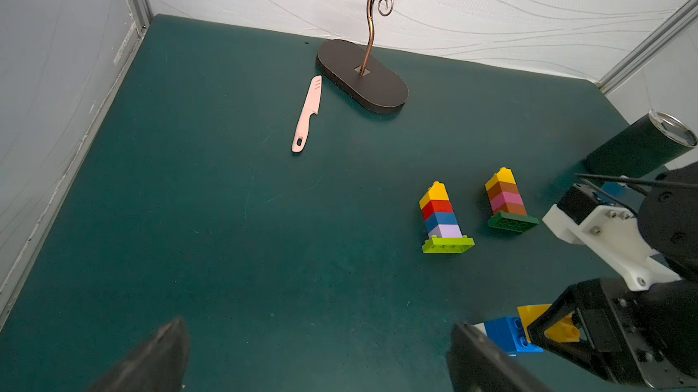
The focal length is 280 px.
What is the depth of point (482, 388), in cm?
8.0
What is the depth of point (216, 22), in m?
0.612
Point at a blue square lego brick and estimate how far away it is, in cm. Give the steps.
Position in the image: (439, 217)
Opposite edges: (425, 225), (454, 215)
Size in pixels = sqrt((454 - 425)^2 + (225 - 215)^2) = 31 px
Real size: about 4.2 cm
Distance = focal length * real size / size in pixels = 280 * 4.2 / 31 = 37.9 cm
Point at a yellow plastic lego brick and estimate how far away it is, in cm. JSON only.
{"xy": [563, 332], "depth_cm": 26.0}
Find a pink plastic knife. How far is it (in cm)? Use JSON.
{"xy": [313, 94], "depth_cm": 53.1}
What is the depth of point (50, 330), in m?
0.286
